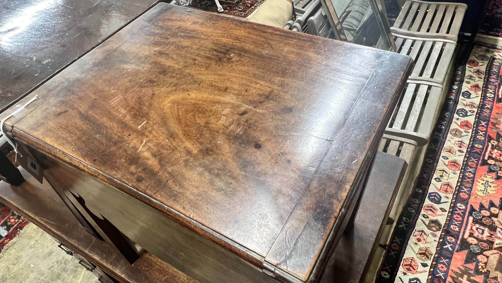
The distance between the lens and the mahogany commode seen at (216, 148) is 575 mm.
